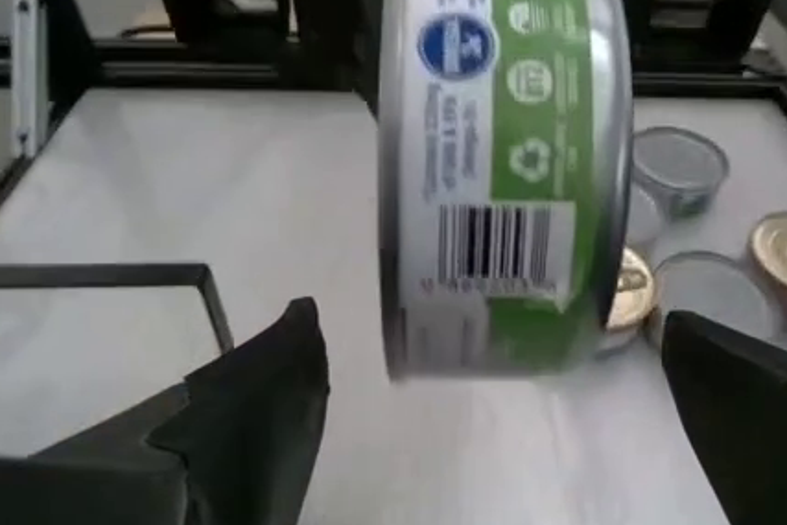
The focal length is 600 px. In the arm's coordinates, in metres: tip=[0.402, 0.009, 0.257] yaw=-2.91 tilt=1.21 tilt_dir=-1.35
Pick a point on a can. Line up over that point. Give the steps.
Can: pixel (505, 153)
Going straight down, the gripper lands at: (506, 329)
Gap right in the image ~ -0.004 m
Gap up in the image ~ -0.003 m
Image right, in the arm's axes = (cos(yaw), sin(yaw)) = (cos(-2.91), sin(-2.91)) = (-0.973, -0.230)
Image up, in the arm's axes = (-sin(yaw), cos(yaw)) = (0.230, -0.973)
Move = gap right * image right + gap up * image up = -0.004 * (-0.973, -0.230) + (-0.003) * (0.230, -0.973) = (0.003, 0.004) m
Target = tip + move = (0.402, 0.009) + (0.003, 0.004) = (0.405, 0.013) m
Distance to move = sqrt(0.003**2 + 0.004**2) = 0.005 m
Lined up already (within 0.02 m)? 0.005 < 0.02, so yes
